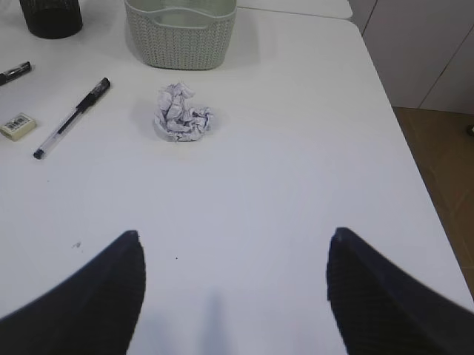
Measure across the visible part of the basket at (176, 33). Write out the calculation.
Real span: about 13.4 cm
Edge pixels: (132, 34), (230, 34)
Span in the image = 230 - 132 = 98 px
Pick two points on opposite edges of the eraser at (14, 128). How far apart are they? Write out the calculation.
Real span: about 3.3 cm
Edge pixels: (5, 135), (30, 118)
Span in the image = sqrt((30 - 5)^2 + (135 - 118)^2) = 30 px
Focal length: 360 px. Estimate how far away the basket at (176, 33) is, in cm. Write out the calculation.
Depth = focal length * real span / span in the image = 360 * 13.4 / 98 = 49.2 cm
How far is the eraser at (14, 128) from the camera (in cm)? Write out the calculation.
Depth = focal length * real span / span in the image = 360 * 3.3 / 30 = 39.6 cm
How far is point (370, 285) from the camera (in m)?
0.087
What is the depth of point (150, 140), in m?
0.444
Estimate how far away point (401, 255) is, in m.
0.380
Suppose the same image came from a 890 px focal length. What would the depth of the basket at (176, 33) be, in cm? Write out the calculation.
Depth = focal length * real span / span in the image = 890 * 13.4 / 98 = 121.7 cm
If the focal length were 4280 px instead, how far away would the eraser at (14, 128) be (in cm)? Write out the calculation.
Depth = focal length * real span / span in the image = 4280 * 3.3 / 30 = 470.8 cm
